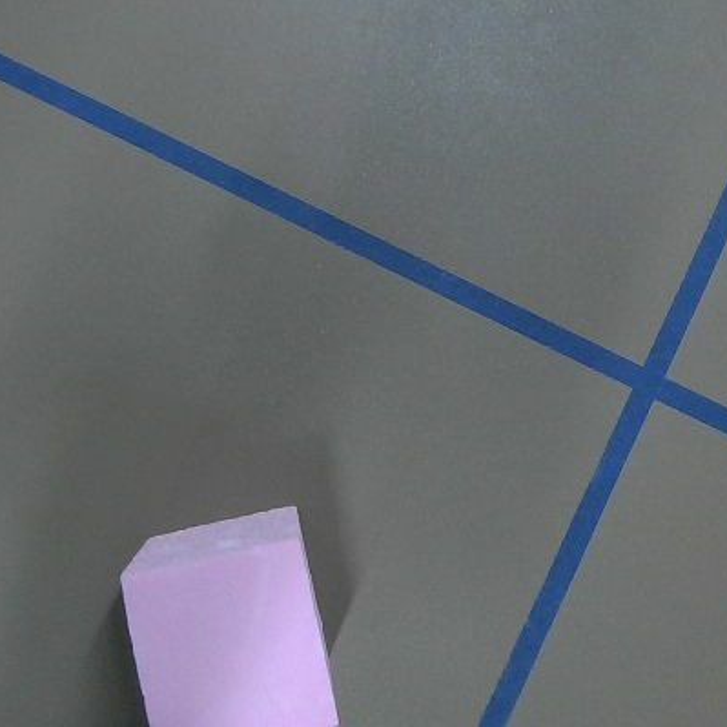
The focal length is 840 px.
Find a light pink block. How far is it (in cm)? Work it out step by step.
Pixel: (221, 600)
Edges: (135, 650), (318, 615)
Size in pixels = √((318 - 135)² + (650 - 615)²) = 186 px
Physical size ≈ 6.0 cm
Distance = focal length · physical size / size in pixels = 840 · 6.0 / 186 = 27.1 cm
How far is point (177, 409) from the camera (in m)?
0.34
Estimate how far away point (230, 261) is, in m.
0.35
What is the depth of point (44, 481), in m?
0.34
